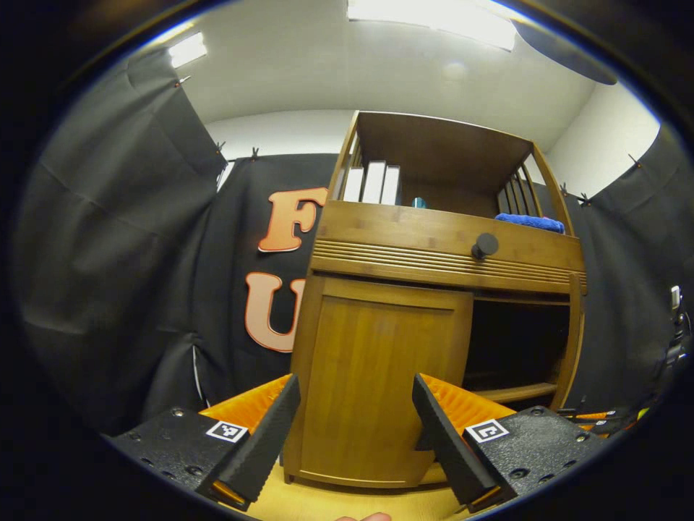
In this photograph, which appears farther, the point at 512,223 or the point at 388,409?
the point at 512,223

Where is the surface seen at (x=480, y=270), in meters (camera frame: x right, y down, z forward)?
(0.208, 0.018, 0.320)

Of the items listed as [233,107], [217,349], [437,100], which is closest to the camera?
[217,349]

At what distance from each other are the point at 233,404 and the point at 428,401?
0.108 metres

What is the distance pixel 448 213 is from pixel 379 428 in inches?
16.46

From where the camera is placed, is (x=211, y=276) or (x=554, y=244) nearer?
(x=554, y=244)

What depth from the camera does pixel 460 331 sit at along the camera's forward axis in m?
0.299

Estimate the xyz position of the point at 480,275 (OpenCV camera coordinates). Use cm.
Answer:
(20.7, 2.6, 31.7)

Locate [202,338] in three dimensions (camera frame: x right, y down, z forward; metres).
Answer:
(-0.567, 0.338, 0.730)

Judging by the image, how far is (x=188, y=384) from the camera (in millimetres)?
611

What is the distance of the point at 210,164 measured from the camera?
861 mm

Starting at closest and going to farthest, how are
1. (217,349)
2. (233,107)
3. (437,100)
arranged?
(217,349)
(437,100)
(233,107)

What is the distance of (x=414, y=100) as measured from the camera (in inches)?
57.30

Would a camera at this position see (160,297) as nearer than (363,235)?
No

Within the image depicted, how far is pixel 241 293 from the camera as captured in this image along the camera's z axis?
80.7 centimetres

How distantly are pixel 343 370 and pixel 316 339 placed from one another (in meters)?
0.067

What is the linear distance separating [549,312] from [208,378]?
1176mm

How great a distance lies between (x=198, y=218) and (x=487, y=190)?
3.831 ft

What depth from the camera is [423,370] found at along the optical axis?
0.288 metres

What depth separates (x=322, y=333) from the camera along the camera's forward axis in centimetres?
32.5

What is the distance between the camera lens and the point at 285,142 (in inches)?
65.33

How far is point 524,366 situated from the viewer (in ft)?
1.361

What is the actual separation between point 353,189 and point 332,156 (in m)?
0.544
